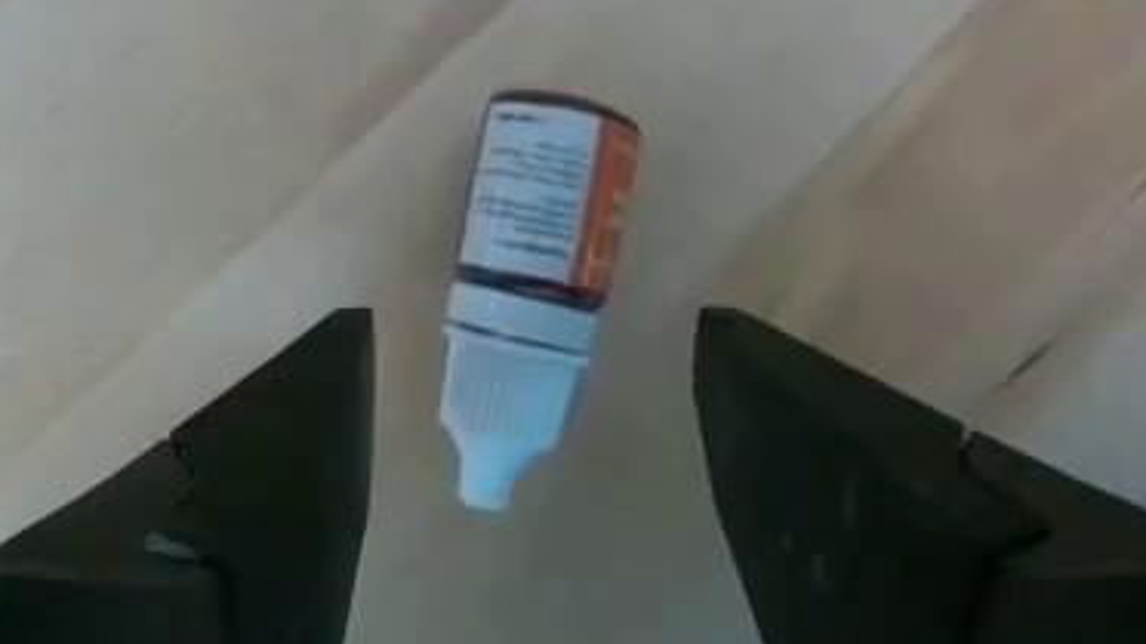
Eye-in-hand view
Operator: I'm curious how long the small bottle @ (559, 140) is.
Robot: 50 millimetres
